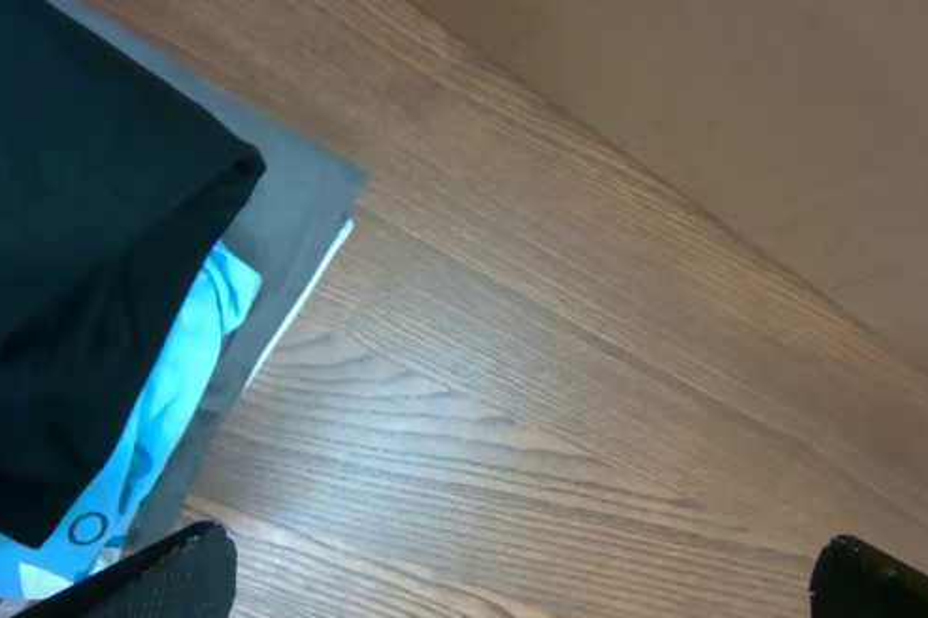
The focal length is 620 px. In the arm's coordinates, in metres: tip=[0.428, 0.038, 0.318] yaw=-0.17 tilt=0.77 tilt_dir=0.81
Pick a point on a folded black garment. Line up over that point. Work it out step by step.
Folded black garment: pixel (53, 245)
Spot straight below the gripper: (277, 467)
Error right in the image ≈ -0.102 m
Error up in the image ≈ 0.091 m
Image right, in the arm's axes = (cos(yaw), sin(yaw)) = (cos(-0.17), sin(-0.17)) = (0.986, -0.169)
Image up, in the arm's axes = (-sin(yaw), cos(yaw)) = (0.169, 0.986)
Move = error right × image right + error up × image up = -0.102 × (0.986, -0.169) + 0.091 × (0.169, 0.986) = (-0.085, 0.107) m
New position = tip + move = (0.428, 0.038) + (-0.085, 0.107) = (0.343, 0.145) m
Length of the move = √((-0.085)² + 0.107²) = 0.137 m
Already lined up (within 0.02 m)? 0.137 ≥ 0.02, so no
